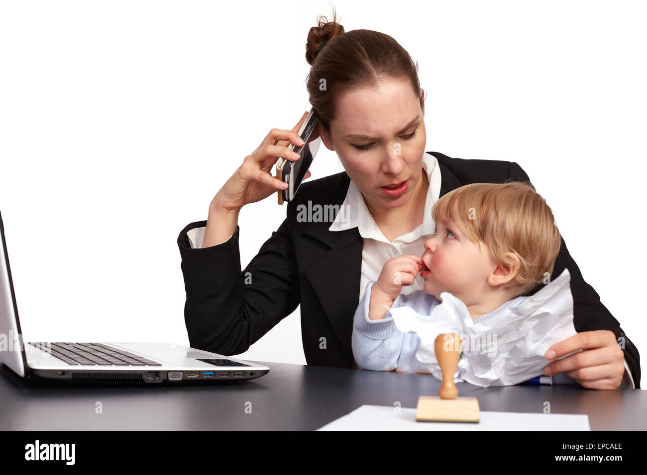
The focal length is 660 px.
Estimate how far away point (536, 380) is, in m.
1.206
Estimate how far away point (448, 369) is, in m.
0.925
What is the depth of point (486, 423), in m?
0.803
